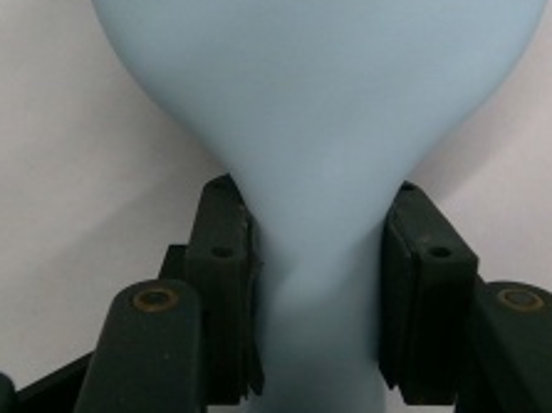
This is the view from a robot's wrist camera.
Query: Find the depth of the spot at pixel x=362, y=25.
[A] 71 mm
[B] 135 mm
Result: A
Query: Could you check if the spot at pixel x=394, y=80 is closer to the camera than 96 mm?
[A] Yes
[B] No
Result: A
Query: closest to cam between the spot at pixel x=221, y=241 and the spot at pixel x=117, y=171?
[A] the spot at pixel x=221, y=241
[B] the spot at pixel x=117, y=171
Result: A
